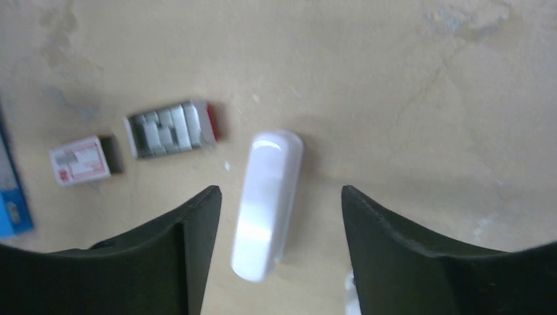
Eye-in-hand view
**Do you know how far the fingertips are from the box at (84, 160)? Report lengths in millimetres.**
213 millimetres.

